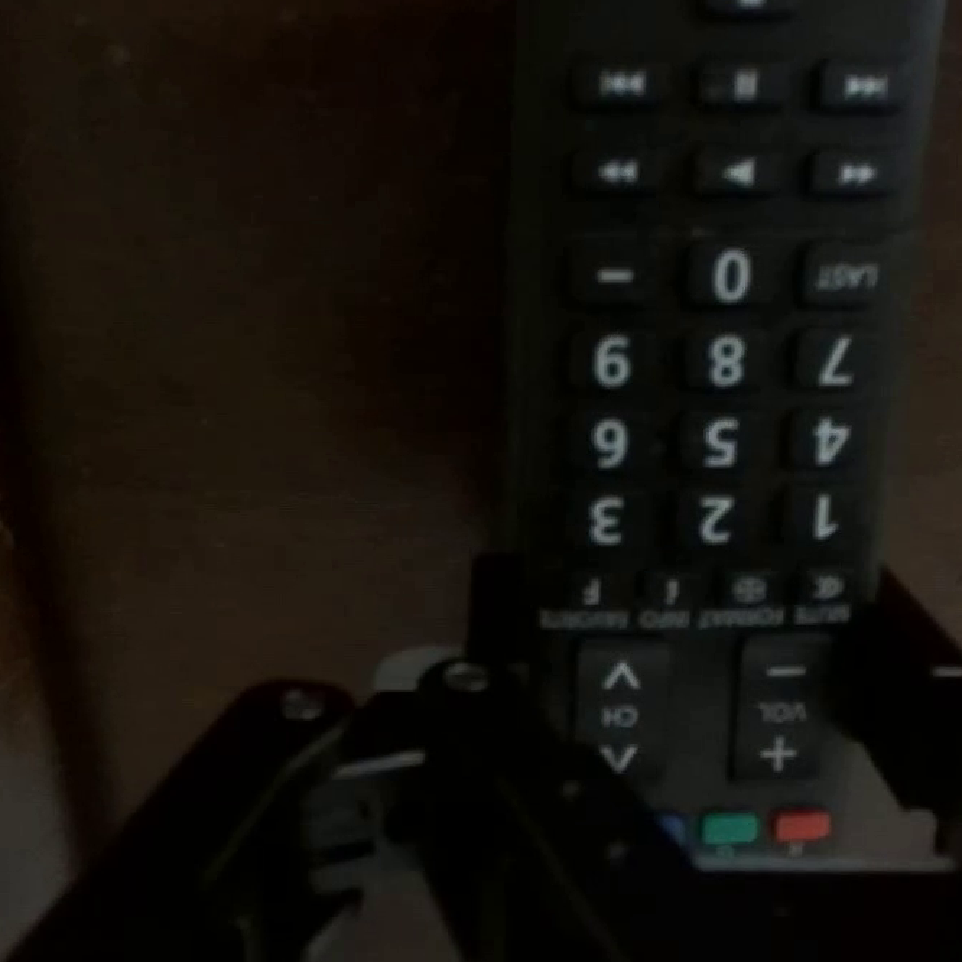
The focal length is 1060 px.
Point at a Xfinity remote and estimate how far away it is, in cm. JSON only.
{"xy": [724, 87], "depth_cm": 12.7}
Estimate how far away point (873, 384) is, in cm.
13.9
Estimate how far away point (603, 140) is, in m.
0.130
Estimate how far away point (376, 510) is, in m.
0.193
